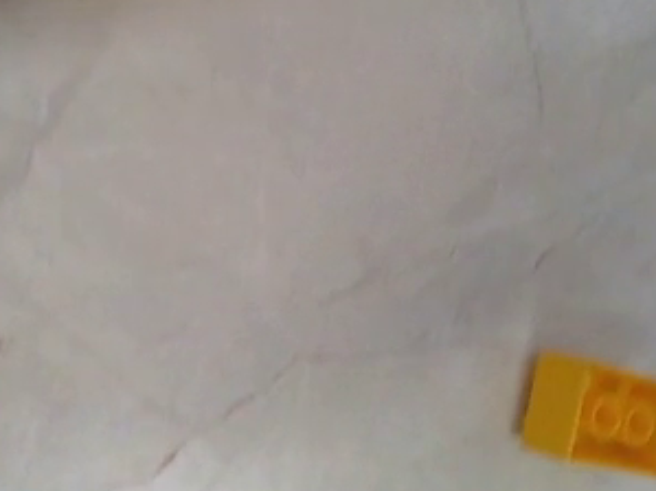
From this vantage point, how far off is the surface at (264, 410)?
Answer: roughly 233 millimeters
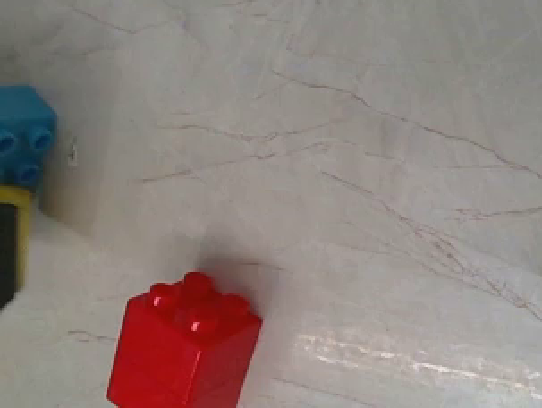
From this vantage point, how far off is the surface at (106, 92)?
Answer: roughly 251 millimeters
